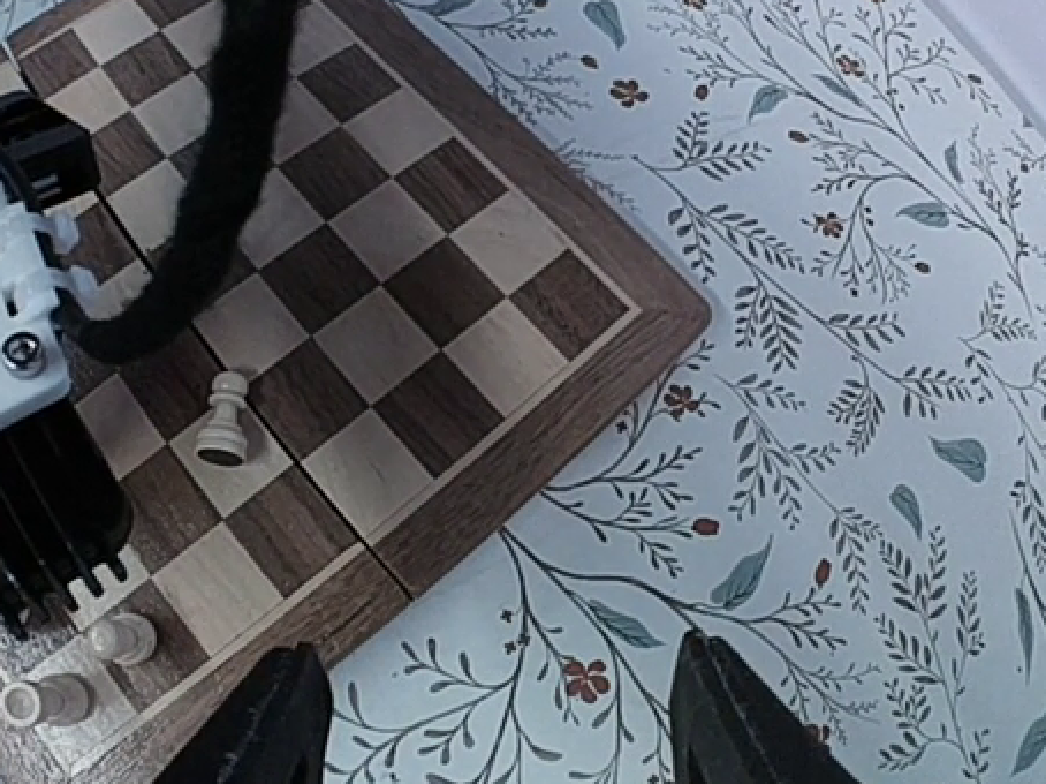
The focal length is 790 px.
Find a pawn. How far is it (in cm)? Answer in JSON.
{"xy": [222, 439], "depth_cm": 21.8}
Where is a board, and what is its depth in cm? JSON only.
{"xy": [438, 312], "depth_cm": 25.9}
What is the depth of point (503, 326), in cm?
25.9
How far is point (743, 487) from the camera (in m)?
0.27
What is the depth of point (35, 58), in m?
0.29
